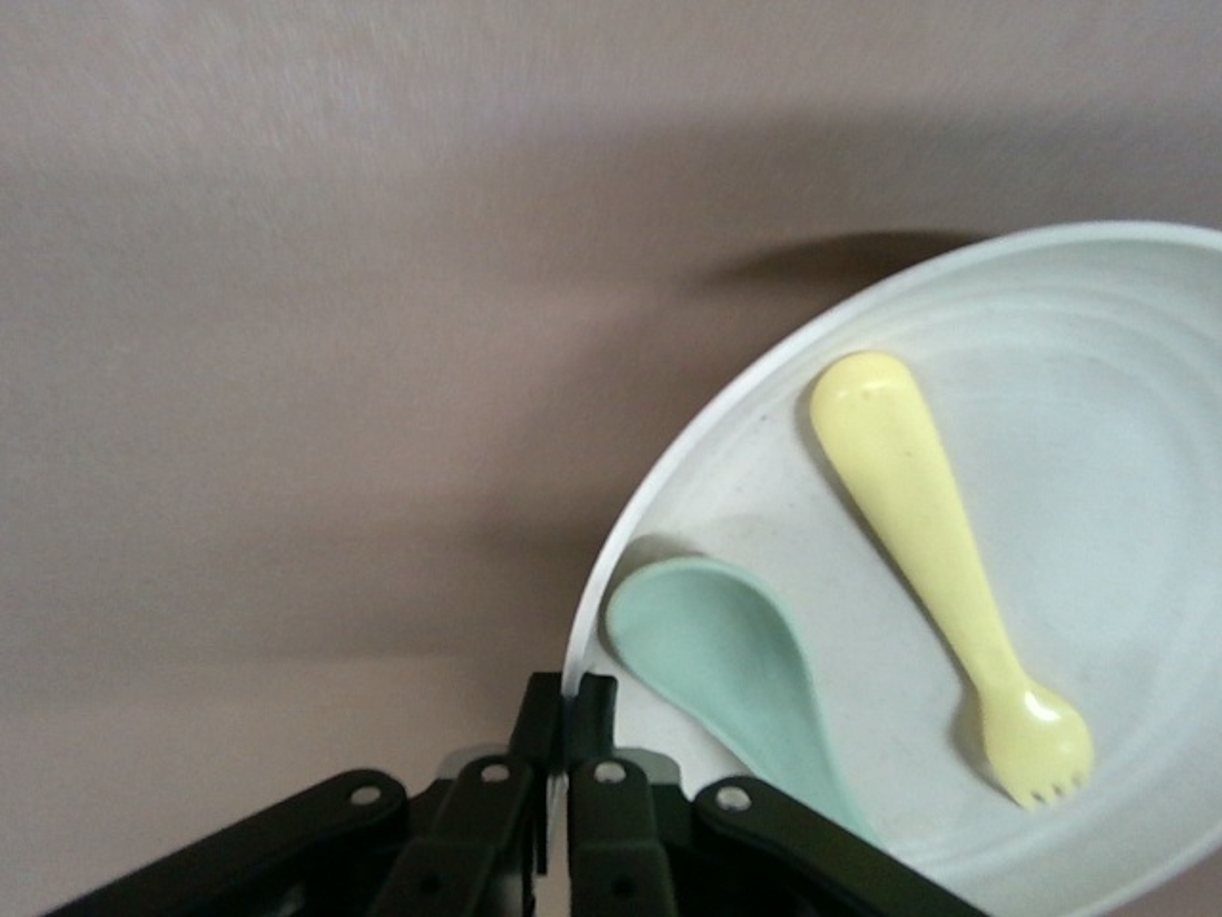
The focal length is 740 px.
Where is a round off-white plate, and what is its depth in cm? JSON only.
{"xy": [1125, 384], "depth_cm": 16.9}
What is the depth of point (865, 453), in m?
0.167
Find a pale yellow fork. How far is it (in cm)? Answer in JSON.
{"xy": [936, 553], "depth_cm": 18.0}
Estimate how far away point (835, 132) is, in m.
0.148
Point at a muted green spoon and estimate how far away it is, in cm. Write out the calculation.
Location: (736, 669)
Edges: (719, 743), (798, 645)
Size in pixels = √((798 − 719)² + (743 − 645)²) = 126 px
Actual size ≈ 3.2 cm
Depth = focal length × actual size ÷ size in pixels = 740 × 3.2 ÷ 126 = 18.8 cm
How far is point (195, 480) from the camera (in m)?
0.179
